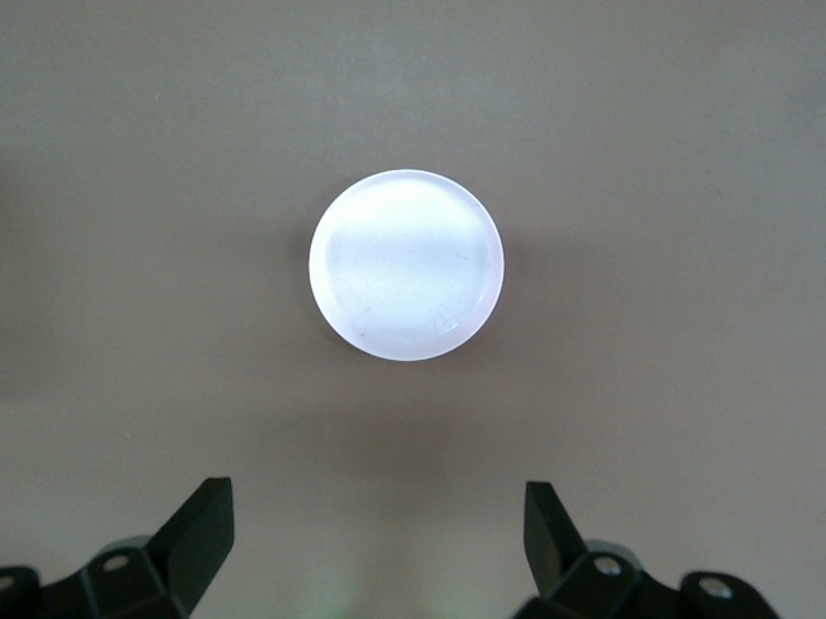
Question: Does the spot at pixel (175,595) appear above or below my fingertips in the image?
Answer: below

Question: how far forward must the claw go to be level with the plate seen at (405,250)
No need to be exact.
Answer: 0.33 metres

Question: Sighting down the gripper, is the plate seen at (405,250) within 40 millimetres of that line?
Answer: no

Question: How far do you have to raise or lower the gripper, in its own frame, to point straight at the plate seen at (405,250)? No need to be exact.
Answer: 0.08 metres up

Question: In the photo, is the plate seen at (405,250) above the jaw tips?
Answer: yes

